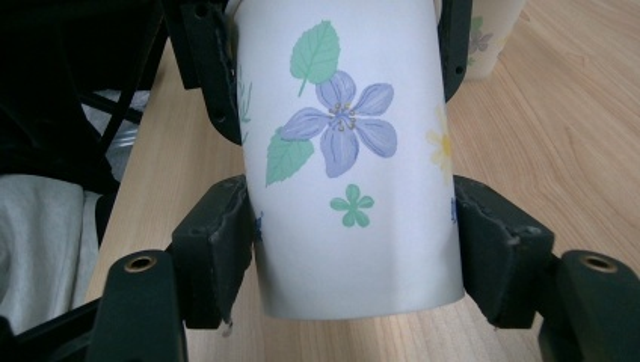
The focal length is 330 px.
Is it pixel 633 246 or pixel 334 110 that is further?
pixel 633 246

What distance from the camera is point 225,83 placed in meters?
0.090

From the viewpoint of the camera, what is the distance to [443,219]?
0.075m

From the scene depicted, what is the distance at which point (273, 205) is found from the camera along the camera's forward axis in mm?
76

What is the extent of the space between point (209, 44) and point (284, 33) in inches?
1.03

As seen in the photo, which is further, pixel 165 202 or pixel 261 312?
pixel 165 202

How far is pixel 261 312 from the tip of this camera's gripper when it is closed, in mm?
111

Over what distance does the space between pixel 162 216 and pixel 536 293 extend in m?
0.235

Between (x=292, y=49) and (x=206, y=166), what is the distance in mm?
213

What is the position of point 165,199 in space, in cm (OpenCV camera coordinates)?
(-11.7, 1.5, 24.9)

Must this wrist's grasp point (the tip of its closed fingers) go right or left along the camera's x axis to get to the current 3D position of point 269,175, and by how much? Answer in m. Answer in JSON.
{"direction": "left", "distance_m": 0.020}

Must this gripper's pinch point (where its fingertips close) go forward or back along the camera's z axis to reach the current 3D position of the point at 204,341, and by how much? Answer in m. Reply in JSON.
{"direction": "forward", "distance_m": 0.069}

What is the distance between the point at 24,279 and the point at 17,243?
0.113 feet

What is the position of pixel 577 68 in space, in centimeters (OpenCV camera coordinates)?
(22.7, -9.9, 28.6)

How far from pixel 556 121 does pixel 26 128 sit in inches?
20.60

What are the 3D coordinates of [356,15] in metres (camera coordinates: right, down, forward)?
(0.008, -0.035, 0.069)

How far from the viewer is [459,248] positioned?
0.263ft

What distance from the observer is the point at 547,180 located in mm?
220

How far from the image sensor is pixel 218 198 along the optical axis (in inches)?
3.20

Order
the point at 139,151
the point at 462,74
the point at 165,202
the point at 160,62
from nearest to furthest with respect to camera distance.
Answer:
the point at 462,74 → the point at 165,202 → the point at 139,151 → the point at 160,62

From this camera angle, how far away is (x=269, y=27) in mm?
72

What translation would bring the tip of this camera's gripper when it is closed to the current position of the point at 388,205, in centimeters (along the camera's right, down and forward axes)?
(0.6, -0.1, -4.2)

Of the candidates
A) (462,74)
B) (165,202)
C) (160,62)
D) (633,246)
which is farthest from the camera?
(160,62)

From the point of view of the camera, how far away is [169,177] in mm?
262

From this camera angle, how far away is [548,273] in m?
0.064

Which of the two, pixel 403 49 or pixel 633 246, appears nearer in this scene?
pixel 403 49
